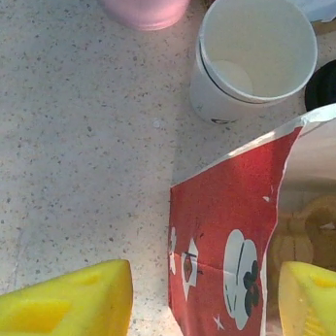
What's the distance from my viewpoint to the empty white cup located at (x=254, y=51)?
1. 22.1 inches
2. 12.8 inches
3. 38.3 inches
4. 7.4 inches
2
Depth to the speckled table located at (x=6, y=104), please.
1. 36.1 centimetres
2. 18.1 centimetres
1
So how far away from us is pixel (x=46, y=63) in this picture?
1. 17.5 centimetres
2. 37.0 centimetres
2
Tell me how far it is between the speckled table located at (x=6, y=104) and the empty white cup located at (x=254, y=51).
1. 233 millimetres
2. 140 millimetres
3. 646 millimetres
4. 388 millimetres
1
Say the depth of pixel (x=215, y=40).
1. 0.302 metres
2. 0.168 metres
1
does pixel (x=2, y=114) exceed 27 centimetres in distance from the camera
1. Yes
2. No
1
